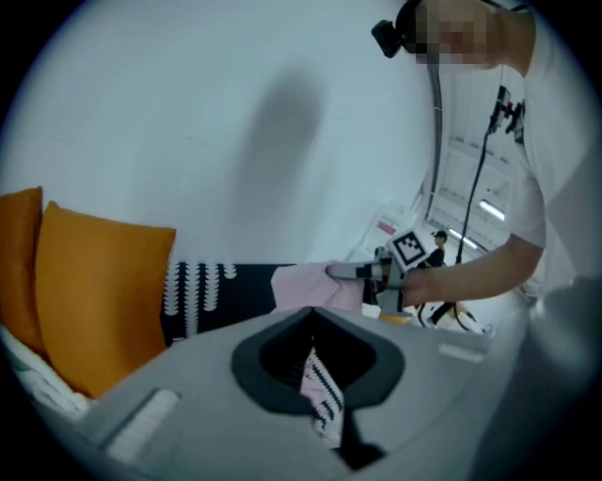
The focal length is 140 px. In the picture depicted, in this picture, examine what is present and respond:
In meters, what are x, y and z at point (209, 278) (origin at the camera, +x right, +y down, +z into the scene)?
(-0.347, 0.140, 0.447)

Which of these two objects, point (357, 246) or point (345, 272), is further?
point (357, 246)

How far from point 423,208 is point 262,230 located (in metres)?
5.059

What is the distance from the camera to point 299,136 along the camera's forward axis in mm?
448

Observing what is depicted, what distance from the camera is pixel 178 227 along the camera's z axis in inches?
13.70

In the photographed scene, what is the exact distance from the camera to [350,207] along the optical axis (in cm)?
87.2

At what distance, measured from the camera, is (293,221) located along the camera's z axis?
64.5cm

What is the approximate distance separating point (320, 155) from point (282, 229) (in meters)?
0.361

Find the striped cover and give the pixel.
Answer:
(320,395)

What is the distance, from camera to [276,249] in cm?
66.2

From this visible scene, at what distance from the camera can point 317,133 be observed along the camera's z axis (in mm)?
481

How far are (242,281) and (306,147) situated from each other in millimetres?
599

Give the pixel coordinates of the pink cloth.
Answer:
(306,287)

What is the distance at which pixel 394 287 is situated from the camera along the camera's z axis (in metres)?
0.226

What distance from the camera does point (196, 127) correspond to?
254mm

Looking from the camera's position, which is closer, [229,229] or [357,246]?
[229,229]

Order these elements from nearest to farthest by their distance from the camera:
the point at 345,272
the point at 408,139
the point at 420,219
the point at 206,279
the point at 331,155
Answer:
the point at 345,272, the point at 206,279, the point at 331,155, the point at 408,139, the point at 420,219

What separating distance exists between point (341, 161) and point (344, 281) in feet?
1.964

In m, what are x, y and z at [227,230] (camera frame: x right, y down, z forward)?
(-0.277, -0.033, 0.466)
